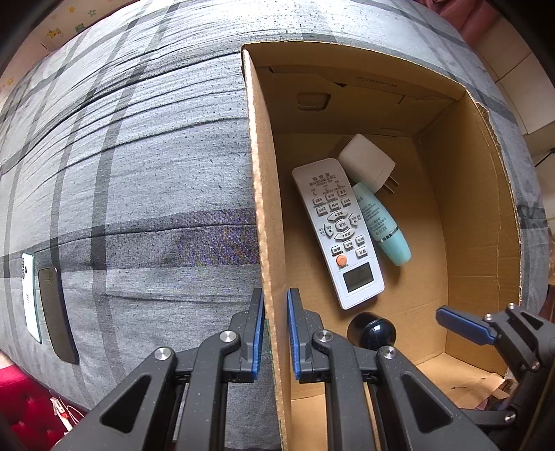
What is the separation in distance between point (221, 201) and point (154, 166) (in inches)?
3.80

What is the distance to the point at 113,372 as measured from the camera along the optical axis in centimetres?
17.8

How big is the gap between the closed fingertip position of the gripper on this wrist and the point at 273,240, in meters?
0.047

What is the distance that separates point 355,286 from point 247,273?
0.098 metres

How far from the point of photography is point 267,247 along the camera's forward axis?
0.279 ft

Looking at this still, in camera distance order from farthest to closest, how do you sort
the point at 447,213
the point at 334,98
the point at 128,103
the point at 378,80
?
the point at 128,103 → the point at 447,213 → the point at 334,98 → the point at 378,80

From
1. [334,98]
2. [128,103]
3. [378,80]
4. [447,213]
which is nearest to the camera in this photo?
[378,80]

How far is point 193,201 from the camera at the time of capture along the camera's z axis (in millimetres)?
201

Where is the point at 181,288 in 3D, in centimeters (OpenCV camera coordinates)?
(-9.1, 4.8, 19.2)

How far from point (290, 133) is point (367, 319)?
0.198 meters

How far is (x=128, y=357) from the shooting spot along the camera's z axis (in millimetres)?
181

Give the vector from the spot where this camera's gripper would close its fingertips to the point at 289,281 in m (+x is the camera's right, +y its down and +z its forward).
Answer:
(0.014, 0.003, 0.061)

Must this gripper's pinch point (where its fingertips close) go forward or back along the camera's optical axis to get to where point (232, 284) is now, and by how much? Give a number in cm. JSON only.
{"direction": "forward", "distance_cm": 6.2}

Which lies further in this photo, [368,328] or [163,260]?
[163,260]

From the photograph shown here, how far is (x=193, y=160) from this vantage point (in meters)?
0.206

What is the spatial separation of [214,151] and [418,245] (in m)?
0.244

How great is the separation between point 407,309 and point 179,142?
315mm

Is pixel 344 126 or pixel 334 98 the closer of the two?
pixel 334 98

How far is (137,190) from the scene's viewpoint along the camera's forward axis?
202 millimetres

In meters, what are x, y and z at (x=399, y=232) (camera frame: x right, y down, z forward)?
(0.117, -0.007, 0.174)

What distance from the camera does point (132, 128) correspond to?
8.29 inches

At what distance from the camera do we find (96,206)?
0.198 m

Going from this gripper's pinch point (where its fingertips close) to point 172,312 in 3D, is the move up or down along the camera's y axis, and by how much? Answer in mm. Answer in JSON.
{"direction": "down", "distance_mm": 39}

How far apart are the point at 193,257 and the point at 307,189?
0.124 meters

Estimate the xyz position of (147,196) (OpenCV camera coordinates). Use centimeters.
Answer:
(-13.9, -4.8, 20.2)

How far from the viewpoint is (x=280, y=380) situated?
8.3 centimetres

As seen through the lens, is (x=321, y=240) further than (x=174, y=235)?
No
